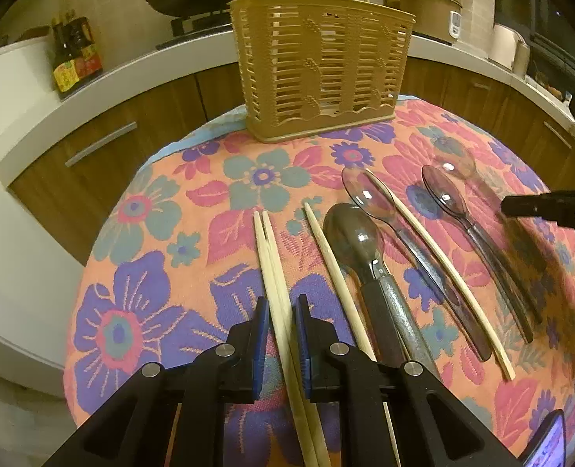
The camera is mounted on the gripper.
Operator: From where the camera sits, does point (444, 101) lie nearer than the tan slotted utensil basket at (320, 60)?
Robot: no
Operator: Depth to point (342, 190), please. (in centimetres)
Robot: The depth is 18.1 cm.
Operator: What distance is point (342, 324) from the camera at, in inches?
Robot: Maybe 4.8 in.
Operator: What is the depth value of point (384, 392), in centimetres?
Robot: I'd estimate 6.0 cm.
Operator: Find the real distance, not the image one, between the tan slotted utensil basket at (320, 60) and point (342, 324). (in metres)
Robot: My estimate is 0.209 m.
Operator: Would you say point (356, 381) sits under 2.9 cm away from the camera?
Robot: no
